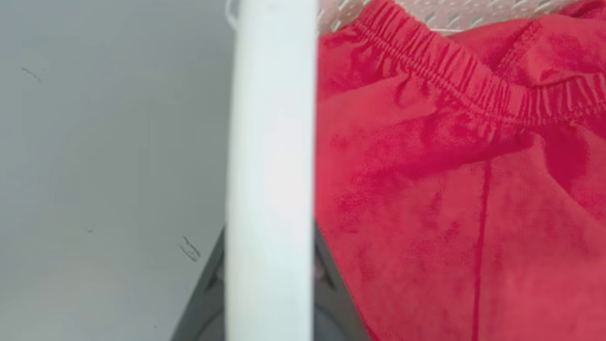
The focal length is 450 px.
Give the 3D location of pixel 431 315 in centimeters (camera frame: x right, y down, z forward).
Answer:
(3.5, 4.0, 12.4)

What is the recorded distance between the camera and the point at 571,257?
126 millimetres

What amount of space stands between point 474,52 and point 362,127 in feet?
0.183

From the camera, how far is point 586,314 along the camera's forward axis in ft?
0.401

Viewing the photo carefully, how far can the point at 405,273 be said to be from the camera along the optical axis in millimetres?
130

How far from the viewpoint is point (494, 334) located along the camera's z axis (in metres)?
0.117

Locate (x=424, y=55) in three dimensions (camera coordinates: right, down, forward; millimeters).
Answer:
(40, -38, 156)

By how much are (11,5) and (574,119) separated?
0.264 meters

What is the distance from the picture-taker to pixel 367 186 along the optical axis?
0.468 ft

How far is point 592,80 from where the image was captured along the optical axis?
158 millimetres

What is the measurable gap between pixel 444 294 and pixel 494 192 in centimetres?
3.6

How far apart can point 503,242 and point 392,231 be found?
1.20 inches

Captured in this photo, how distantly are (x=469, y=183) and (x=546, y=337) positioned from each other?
4.8 cm

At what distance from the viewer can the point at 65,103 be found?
226 mm

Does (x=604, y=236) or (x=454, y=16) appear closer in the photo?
(x=604, y=236)

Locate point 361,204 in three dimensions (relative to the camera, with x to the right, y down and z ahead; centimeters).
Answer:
(1.8, 1.1, 14.0)

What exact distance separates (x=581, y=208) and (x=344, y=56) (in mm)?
86

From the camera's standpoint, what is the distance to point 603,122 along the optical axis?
0.495 feet

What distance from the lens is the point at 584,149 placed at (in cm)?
14.6
